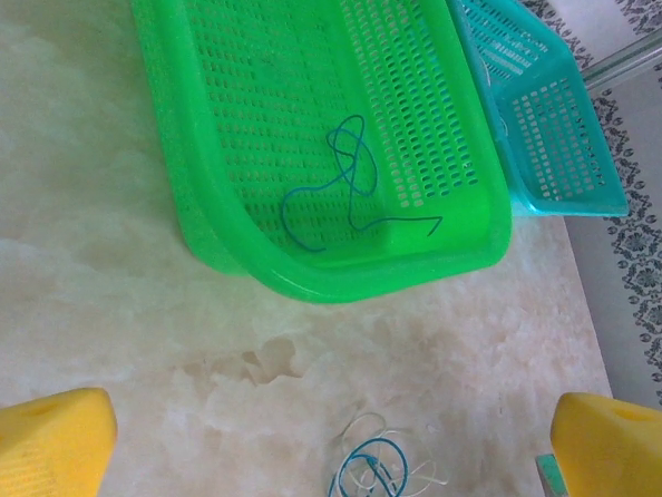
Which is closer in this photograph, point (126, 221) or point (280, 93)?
point (126, 221)

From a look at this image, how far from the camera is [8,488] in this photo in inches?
2.57

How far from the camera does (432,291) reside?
0.408 metres

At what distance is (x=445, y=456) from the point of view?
0.352 metres

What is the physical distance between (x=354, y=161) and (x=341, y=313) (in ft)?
0.441

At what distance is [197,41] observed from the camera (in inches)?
11.94

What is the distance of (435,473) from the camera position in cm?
33.9

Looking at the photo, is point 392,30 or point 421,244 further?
point 392,30

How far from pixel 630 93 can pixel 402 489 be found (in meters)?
0.758

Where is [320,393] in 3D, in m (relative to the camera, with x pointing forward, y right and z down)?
(0.289, -0.007, 0.096)

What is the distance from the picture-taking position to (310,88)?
0.369 metres

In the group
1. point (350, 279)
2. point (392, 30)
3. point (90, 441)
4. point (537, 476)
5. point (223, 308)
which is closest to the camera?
point (90, 441)

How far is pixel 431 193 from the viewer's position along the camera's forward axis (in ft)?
1.223

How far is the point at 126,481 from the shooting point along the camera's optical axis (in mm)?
201

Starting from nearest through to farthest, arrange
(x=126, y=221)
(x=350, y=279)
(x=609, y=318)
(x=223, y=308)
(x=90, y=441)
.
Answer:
(x=90, y=441), (x=350, y=279), (x=126, y=221), (x=223, y=308), (x=609, y=318)

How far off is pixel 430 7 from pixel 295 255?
24.2 centimetres

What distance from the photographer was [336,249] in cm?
33.2

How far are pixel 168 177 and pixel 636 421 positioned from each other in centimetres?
24.8

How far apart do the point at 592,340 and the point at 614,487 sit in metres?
0.666

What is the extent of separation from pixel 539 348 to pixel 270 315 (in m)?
0.382

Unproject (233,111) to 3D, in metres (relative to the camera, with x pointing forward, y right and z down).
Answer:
(0.306, -0.068, -0.095)

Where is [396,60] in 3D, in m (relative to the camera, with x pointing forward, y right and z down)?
(0.387, 0.057, -0.165)

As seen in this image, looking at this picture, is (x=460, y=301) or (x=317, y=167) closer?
(x=317, y=167)
